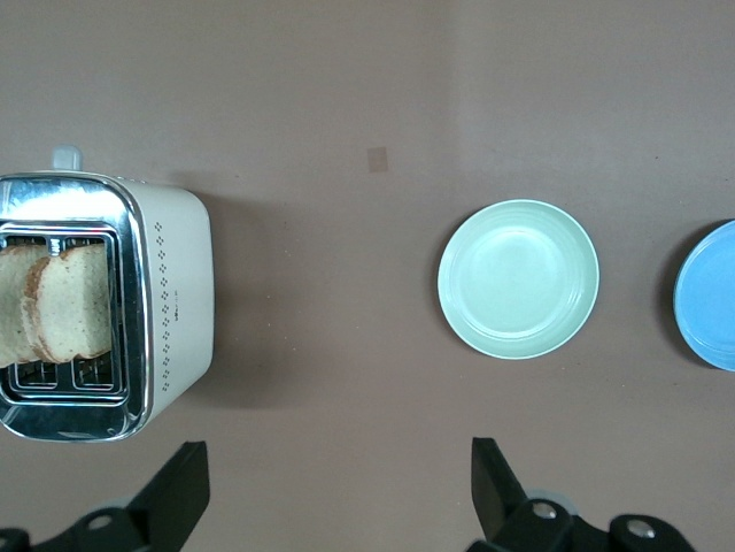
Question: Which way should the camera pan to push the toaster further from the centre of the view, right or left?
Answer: right

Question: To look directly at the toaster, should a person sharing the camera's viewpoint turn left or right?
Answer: left

